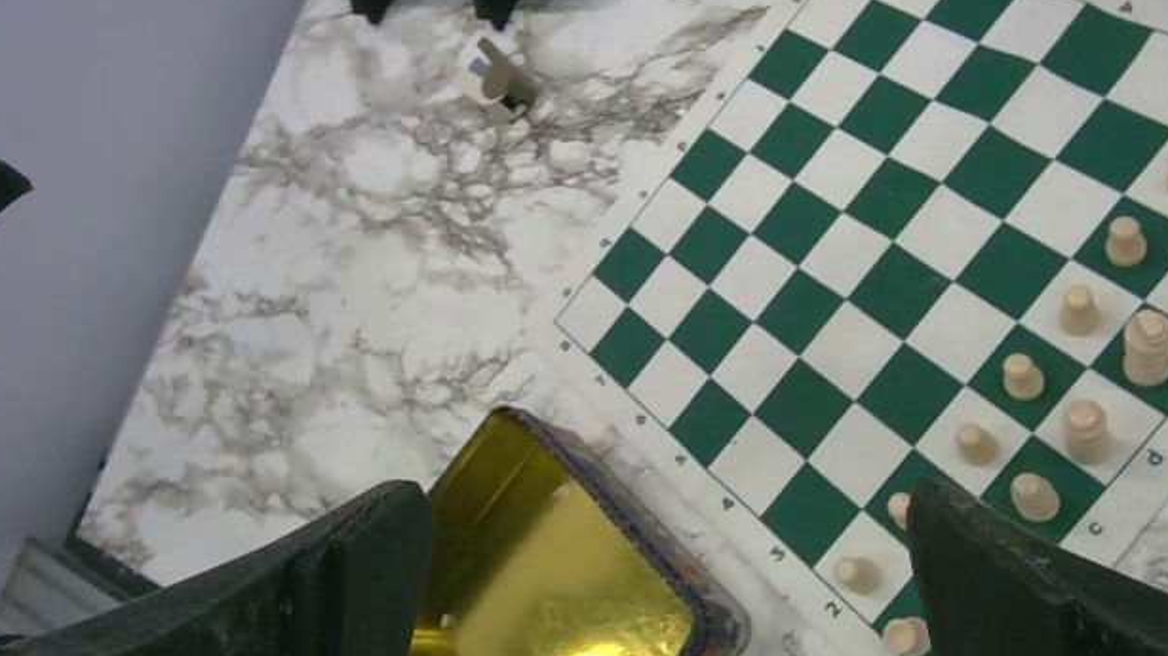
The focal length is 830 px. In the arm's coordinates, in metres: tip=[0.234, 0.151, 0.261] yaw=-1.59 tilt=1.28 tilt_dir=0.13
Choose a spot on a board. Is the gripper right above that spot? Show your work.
Board: at (843, 244)
Where the gripper would land: (946, 620)
Gap right in the image ≈ -0.030 m
Gap up in the image ≈ 0.188 m
Image right, in the arm's axes = (cos(yaw), sin(yaw)) = (cos(-1.59), sin(-1.59)) = (-0.019, -1.000)
Image up, in the arm's axes = (-sin(yaw), cos(yaw)) = (1.000, -0.019)
Move = gap right × image right + gap up × image up = -0.030 × (-0.019, -1.000) + 0.188 × (1.000, -0.019) = (0.189, 0.026) m
New position = tip + move = (0.234, 0.151) + (0.189, 0.026) = (0.423, 0.177) m
Length of the move = √(0.189² + 0.026²) = 0.191 m
Lined up (within 0.02 m)? 0.191 ≥ 0.02, so no
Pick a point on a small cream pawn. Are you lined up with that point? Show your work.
Small cream pawn: at (1125, 238)
Where the gripper would land: (946, 620)
Gap right in the image ≈ 0.095 m
Gap up in the image ≈ 0.145 m
Image right, in the arm's axes = (cos(yaw), sin(yaw)) = (cos(-1.59), sin(-1.59)) = (-0.019, -1.000)
Image up, in the arm's axes = (-sin(yaw), cos(yaw)) = (1.000, -0.019)
Move = gap right × image right + gap up × image up = 0.095 × (-0.019, -1.000) + 0.145 × (1.000, -0.019) = (0.143, -0.098) m
New position = tip + move = (0.234, 0.151) + (0.143, -0.098) = (0.377, 0.053) m
Length of the move = √(0.143² + (-0.098)²) = 0.173 m
Lined up (within 0.02 m)? 0.173 ≥ 0.02, so no
